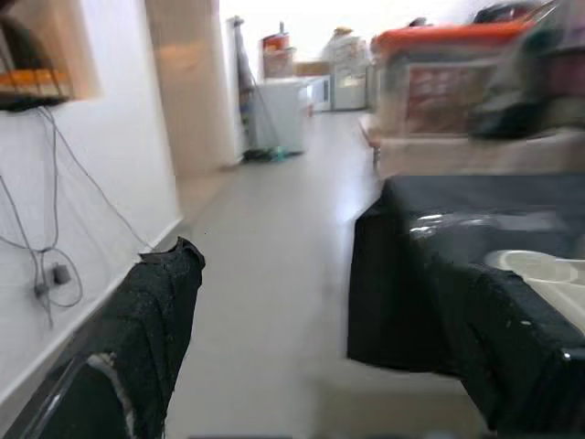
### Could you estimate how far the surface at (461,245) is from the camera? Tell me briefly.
About 0.430 m.

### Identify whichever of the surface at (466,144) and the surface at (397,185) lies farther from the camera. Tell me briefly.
Farther: the surface at (466,144)

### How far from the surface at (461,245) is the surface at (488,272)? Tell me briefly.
It's about 0.377 m.

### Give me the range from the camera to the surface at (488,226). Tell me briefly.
It's roughly 0.470 m from the lens.

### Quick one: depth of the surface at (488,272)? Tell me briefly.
The camera is 0.083 m from the surface at (488,272).

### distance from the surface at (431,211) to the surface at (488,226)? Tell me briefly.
Just about 0.081 m.

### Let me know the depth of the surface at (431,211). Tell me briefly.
Approximately 0.531 m.

